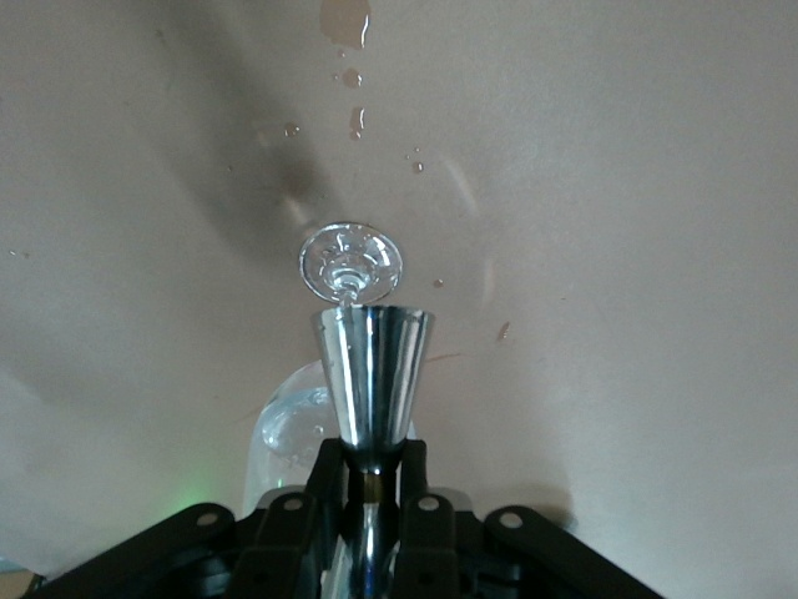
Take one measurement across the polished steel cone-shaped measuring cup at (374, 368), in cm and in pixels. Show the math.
True span ~ 4.8 cm
Opposite edges: (374, 306), (374, 473)
Apparent span = 473 - 306 = 167 px
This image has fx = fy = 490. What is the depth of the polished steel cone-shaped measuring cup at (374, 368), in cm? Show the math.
Distance = focal length * true span / apparent span = 490 * 4.8 / 167 = 14.1 cm
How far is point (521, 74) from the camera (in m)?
0.248
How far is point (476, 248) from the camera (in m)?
0.322
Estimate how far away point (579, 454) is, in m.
0.499
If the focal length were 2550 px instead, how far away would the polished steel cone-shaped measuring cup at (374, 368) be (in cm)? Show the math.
Distance = focal length * true span / apparent span = 2550 * 4.8 / 167 = 73.3 cm
